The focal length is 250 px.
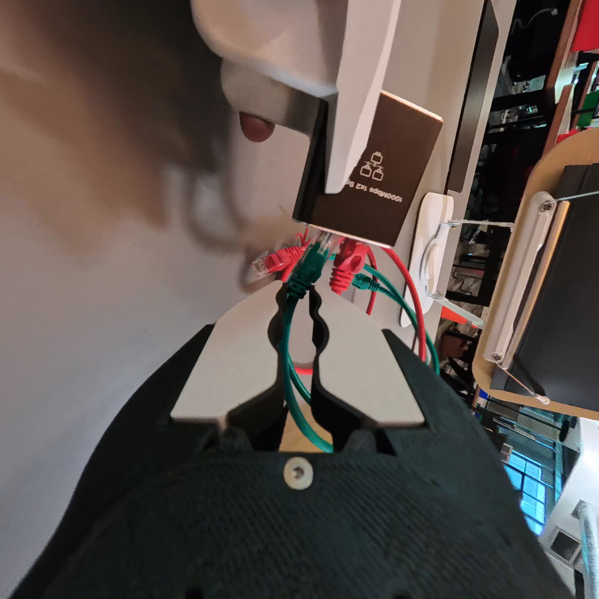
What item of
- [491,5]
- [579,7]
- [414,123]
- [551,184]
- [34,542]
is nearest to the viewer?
[414,123]

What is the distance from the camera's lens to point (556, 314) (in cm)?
30.6

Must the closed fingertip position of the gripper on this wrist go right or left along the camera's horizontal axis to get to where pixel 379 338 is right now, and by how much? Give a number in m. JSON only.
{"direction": "right", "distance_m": 0.029}

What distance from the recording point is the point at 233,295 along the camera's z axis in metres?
0.18

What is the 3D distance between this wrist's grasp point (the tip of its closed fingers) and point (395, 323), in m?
0.33

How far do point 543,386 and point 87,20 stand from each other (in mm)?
526

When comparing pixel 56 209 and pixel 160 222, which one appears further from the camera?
pixel 160 222

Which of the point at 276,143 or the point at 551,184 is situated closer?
the point at 276,143

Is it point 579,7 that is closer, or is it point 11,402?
point 11,402

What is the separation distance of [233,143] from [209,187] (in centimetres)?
3.2

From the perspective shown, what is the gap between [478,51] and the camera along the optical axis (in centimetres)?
38.9

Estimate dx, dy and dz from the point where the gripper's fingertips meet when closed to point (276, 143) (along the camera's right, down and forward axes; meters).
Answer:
(-0.016, -0.102, 0.030)

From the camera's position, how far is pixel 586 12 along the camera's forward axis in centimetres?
113.0

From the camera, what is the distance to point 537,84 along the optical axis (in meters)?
2.59

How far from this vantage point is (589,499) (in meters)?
4.85

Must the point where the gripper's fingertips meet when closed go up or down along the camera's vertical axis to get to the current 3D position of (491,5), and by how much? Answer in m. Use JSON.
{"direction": "up", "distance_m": 0.434}

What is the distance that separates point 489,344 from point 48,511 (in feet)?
1.45

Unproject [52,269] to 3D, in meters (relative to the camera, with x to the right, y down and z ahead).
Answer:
(-0.109, -0.013, 0.111)

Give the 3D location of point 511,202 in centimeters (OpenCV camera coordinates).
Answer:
(121.8, -55.6, 144.2)

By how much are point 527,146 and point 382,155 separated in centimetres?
183.0

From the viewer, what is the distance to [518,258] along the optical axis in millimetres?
298

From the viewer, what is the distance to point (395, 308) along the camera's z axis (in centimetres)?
41.2

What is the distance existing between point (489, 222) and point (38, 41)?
471mm

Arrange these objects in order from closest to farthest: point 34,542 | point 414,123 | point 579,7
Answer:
point 414,123
point 34,542
point 579,7

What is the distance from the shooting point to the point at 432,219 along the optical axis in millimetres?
420

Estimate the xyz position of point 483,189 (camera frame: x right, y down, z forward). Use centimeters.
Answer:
(141.4, -84.5, 193.6)

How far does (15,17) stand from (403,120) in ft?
0.48
